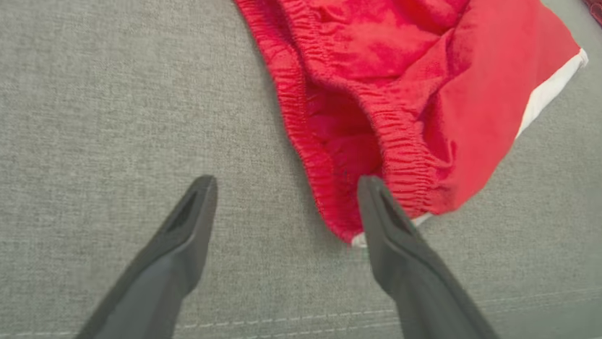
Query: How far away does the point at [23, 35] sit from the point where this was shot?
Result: That's 14.1 centimeters.
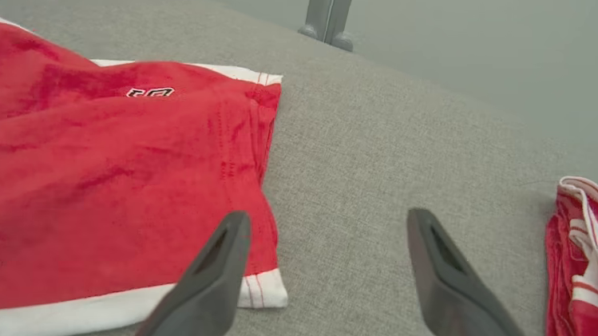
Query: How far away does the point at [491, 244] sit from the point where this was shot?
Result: That's 24.2 centimeters.
